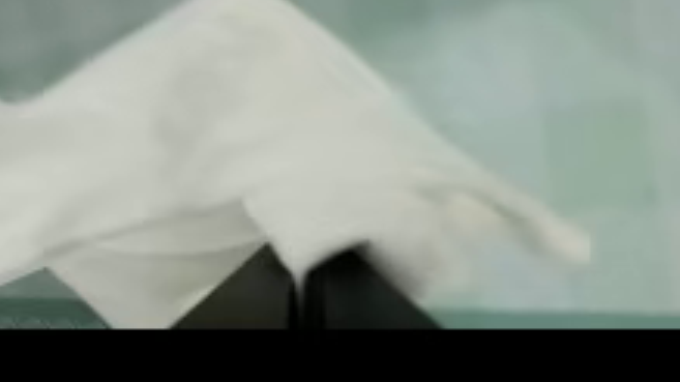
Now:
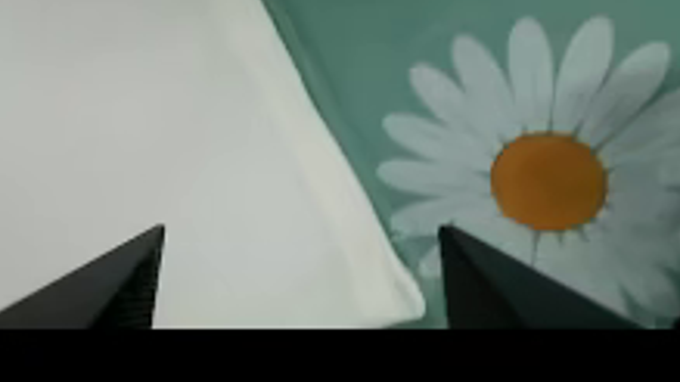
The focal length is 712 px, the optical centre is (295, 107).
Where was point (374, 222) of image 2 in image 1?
out of view
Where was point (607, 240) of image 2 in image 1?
out of view
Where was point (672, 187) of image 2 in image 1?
out of view
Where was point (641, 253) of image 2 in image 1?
out of view
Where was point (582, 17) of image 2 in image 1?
out of view
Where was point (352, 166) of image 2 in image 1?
out of view
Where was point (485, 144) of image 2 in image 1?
out of view
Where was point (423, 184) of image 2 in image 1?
out of view
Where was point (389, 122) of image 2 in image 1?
out of view
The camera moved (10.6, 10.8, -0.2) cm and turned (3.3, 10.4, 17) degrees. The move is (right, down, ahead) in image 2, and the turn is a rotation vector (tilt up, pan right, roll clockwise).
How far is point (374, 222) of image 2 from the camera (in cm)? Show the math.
Match in image 1: out of view, so can't triangulate
Estimated depth ≈ 27.5 cm
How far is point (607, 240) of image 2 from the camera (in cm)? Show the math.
Match in image 1: out of view, so can't triangulate
Estimated depth ≈ 24.6 cm
